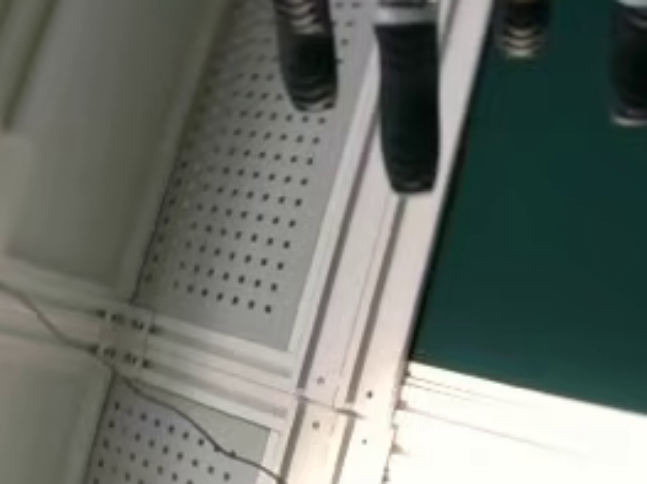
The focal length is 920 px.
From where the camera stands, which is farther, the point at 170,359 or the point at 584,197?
the point at 170,359

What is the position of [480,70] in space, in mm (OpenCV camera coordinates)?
(152, -167, 882)

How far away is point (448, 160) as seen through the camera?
2.880 feet

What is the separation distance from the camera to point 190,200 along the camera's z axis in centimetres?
107.5

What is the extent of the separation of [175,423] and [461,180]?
1.376ft

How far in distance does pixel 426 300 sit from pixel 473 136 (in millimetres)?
164

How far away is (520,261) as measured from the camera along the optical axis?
32.23 inches

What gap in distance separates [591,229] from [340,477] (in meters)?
0.333

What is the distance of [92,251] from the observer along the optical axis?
1.056m

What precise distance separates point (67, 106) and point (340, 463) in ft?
1.559

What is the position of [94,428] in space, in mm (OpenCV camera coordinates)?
(-275, 227, 1102)

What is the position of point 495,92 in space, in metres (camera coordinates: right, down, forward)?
(0.164, -0.142, 0.866)

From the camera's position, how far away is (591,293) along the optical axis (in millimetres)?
772

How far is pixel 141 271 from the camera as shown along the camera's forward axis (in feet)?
3.608

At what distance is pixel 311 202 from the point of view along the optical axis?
38.12 inches

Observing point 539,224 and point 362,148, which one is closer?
point 539,224

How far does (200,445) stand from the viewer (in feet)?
3.266

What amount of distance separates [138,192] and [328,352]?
328mm

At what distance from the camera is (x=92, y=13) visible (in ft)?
3.232

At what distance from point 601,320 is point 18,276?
23.96 inches
